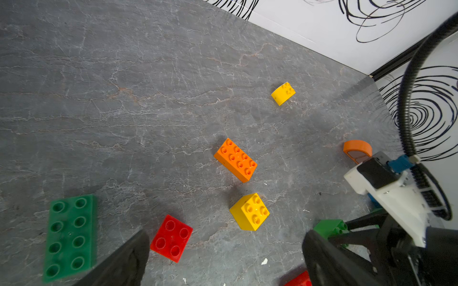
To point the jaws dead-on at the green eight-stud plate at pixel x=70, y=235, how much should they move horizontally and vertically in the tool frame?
14.2cm left / 4.6cm down

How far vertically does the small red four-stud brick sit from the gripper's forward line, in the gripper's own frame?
6.0cm down

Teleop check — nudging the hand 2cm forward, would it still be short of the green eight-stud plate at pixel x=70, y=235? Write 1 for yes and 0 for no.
1

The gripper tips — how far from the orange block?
Around 15.0cm

